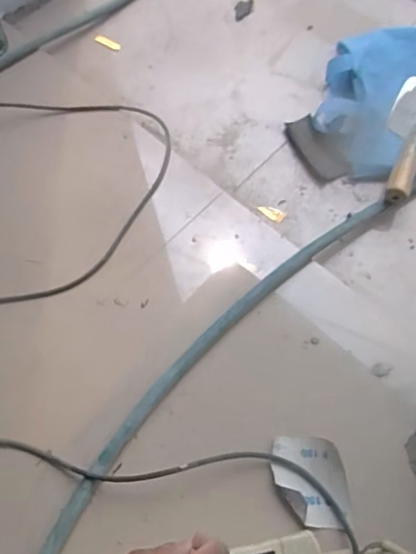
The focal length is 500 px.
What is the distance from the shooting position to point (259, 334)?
27.19 inches

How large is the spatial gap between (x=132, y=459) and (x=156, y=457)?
29 mm

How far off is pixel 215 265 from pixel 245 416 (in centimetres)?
21.4

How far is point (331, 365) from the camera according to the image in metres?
0.677

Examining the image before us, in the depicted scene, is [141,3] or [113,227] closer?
[113,227]

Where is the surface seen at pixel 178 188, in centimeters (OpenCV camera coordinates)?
(-4.7, -14.0, 78.7)

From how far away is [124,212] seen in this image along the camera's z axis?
775 millimetres

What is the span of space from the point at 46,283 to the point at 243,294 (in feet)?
0.939

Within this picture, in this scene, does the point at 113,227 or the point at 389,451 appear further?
the point at 113,227

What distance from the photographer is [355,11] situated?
39.14 inches

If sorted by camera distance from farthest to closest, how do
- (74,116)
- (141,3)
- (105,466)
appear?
(141,3) > (74,116) > (105,466)

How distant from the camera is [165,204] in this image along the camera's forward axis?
774 mm

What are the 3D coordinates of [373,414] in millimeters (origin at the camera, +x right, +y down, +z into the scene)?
(209, 173, 652)

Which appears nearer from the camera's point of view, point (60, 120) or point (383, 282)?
point (383, 282)

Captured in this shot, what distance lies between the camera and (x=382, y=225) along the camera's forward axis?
0.792 meters

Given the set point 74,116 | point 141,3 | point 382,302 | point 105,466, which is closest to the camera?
point 105,466

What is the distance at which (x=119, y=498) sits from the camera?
0.614 meters

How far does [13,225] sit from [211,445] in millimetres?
442

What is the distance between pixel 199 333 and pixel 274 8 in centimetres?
71.0

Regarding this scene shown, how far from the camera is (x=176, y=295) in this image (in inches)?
28.25

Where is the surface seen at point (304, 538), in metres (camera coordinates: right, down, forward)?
(0.105, 0.281, 0.565)

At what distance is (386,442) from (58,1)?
40.29 inches

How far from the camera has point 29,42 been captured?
934 mm
